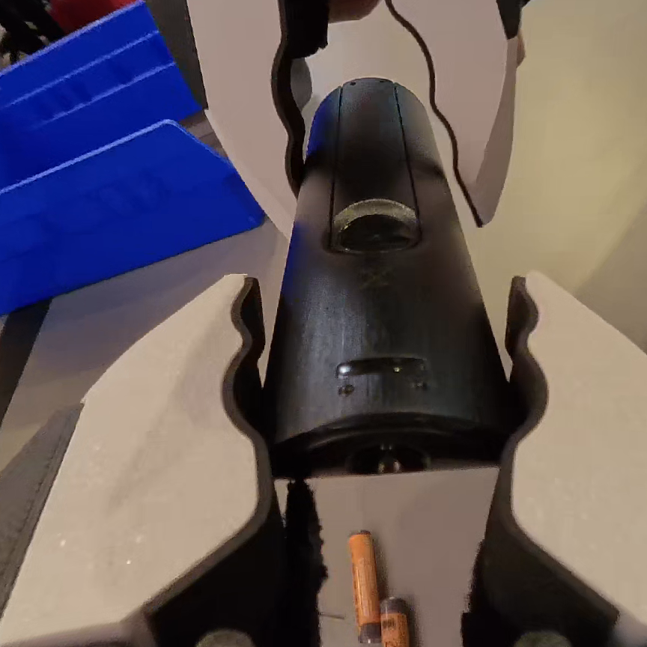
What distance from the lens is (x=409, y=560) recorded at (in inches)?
9.93

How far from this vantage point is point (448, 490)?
0.261 m

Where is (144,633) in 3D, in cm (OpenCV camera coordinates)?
(-1.8, 3.2, 6.4)

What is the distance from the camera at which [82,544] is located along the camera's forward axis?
0.072m

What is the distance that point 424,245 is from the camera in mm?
120

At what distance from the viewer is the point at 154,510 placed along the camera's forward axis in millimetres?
76

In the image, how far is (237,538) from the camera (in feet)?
0.233

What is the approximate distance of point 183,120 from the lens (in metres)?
0.589

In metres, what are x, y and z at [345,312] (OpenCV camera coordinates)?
(0.005, -0.002, 0.105)

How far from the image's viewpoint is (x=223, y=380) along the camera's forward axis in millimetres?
96

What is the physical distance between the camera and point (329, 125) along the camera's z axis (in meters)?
0.190
